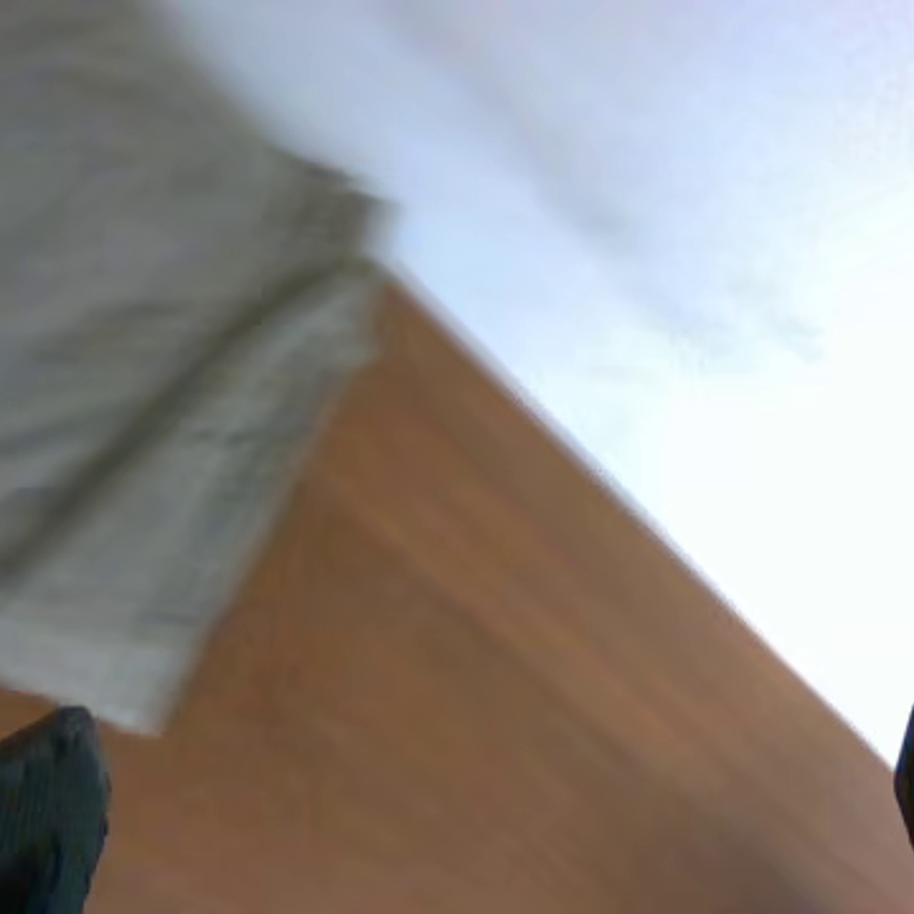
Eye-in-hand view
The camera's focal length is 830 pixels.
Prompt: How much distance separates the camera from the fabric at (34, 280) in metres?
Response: 0.330 m.

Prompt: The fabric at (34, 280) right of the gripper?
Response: No.

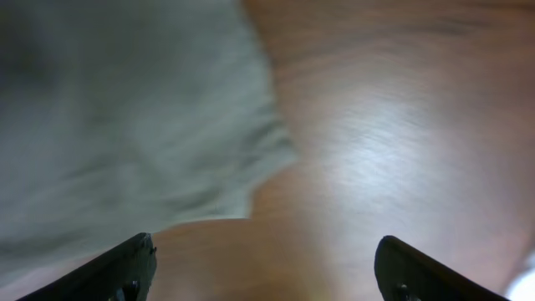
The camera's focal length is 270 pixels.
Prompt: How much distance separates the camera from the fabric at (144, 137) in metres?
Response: 0.176 m.

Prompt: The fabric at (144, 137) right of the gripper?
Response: No.

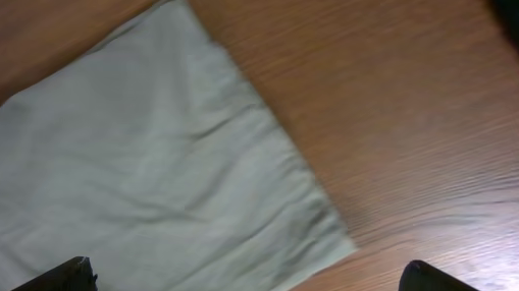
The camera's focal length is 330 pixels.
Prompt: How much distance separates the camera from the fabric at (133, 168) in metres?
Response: 0.306 m.

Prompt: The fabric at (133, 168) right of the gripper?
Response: No.

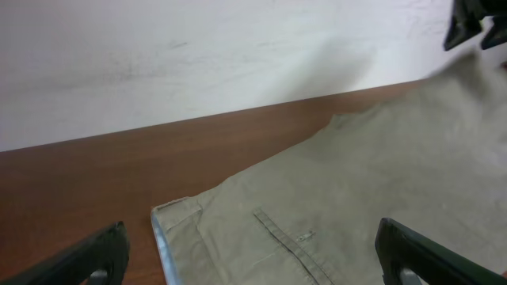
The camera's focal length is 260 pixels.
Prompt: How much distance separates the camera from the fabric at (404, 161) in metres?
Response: 0.391 m.

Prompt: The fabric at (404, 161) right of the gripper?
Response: Yes.

